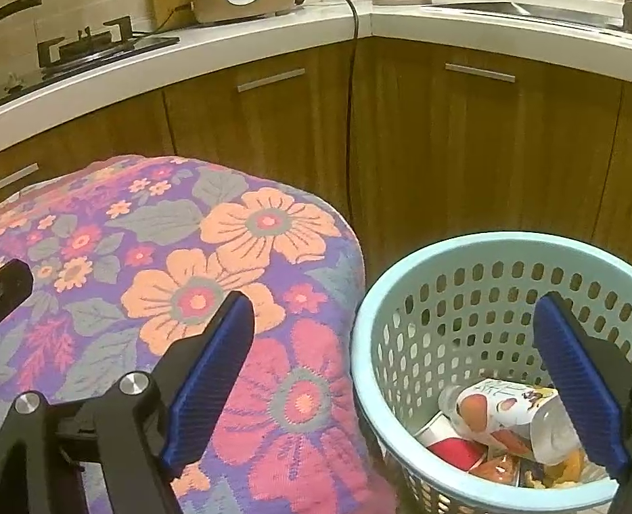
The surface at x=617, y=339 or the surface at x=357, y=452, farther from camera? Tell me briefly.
The surface at x=617, y=339 is further away.
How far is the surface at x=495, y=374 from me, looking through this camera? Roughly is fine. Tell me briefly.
Approximately 45 cm.
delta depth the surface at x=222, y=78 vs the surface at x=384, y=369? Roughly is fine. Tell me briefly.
31 cm behind.
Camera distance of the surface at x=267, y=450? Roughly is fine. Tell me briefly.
It's roughly 19 cm from the lens.
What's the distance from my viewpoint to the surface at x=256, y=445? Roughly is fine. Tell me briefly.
The surface at x=256, y=445 sits about 19 cm away.
